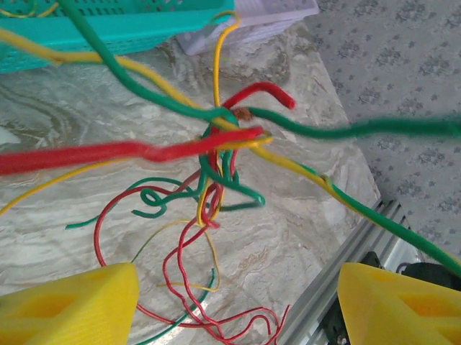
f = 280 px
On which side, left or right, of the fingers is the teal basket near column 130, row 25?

Left

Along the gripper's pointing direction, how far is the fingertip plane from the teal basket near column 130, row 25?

14.3 cm

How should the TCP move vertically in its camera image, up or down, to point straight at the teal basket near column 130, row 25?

Up

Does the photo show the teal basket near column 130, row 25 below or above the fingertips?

Above

